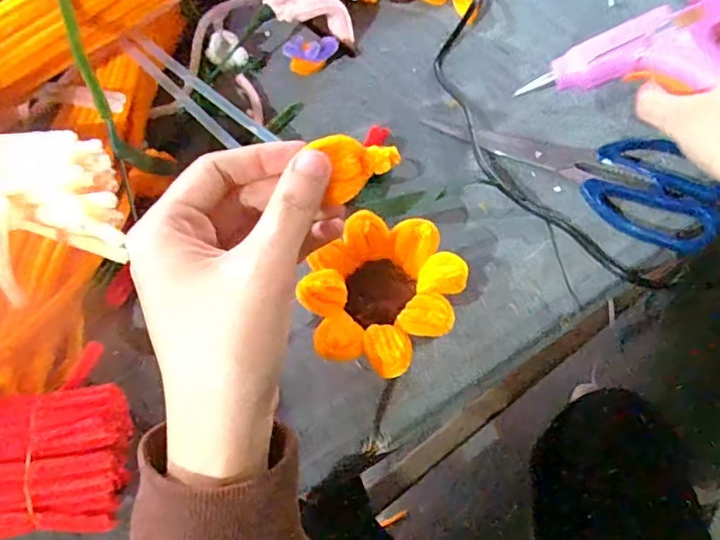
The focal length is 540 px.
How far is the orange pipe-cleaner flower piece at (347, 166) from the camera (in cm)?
23.4
